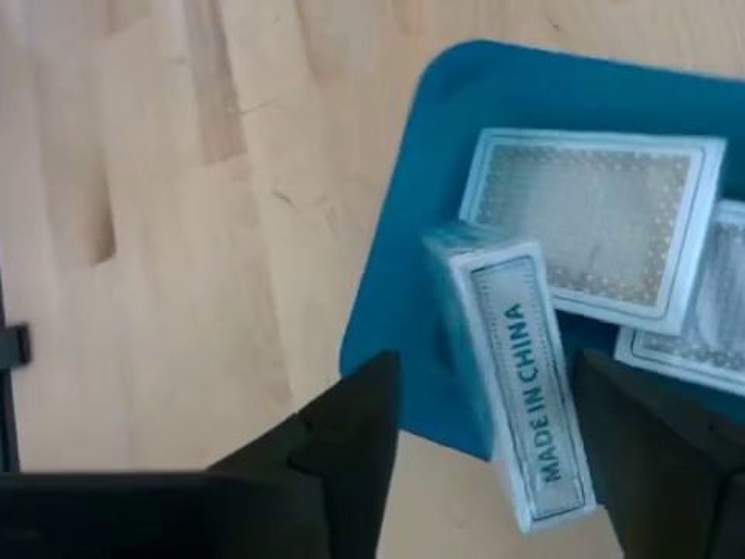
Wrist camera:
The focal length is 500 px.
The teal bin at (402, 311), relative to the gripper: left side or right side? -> left
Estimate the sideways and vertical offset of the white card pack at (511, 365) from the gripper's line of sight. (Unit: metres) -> right 0.005, then up 0.001
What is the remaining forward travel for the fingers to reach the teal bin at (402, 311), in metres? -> 0.062
